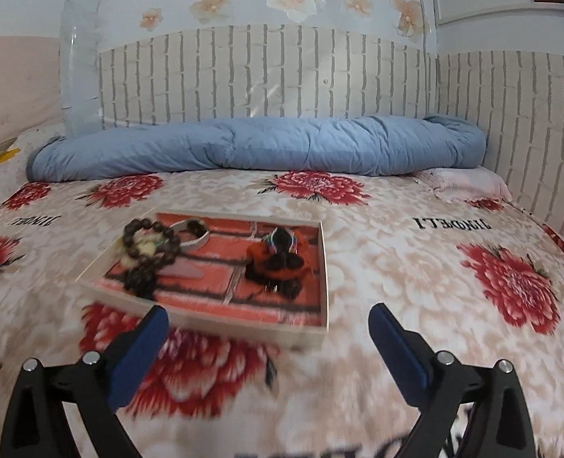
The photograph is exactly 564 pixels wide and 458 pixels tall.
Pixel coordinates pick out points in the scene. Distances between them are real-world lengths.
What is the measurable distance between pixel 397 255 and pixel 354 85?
1.02 m

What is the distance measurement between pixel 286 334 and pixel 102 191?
73.1cm

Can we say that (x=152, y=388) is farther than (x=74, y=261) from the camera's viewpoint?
No

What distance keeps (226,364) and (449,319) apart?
28.8 centimetres

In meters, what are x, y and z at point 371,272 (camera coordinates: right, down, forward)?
(0.137, 0.065, 0.361)

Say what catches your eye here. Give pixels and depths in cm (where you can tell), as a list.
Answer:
- black hair tie [141, 283]
- brown bead bracelet [149, 247]
- white brick-pattern wall [266, 76]: 103.1 cm
- orange-black scrunchie [281, 247]: 31.6 cm
- silver bangle [195, 231]
- pink pillow [465, 182]: 69.5 cm

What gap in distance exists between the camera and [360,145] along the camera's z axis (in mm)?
780

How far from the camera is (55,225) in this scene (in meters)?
0.44

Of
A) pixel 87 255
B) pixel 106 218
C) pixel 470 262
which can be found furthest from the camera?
pixel 106 218

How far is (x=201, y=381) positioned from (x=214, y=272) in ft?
0.56

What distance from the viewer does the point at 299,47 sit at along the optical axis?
0.96 meters

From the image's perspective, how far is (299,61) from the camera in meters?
1.00

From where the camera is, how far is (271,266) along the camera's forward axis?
1.025ft

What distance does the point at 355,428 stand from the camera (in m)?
0.17

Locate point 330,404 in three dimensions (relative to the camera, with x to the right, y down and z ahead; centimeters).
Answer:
(4.9, 16.5, 19.1)

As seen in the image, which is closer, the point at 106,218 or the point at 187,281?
the point at 187,281

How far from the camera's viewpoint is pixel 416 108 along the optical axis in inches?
43.96

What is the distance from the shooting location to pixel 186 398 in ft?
0.61
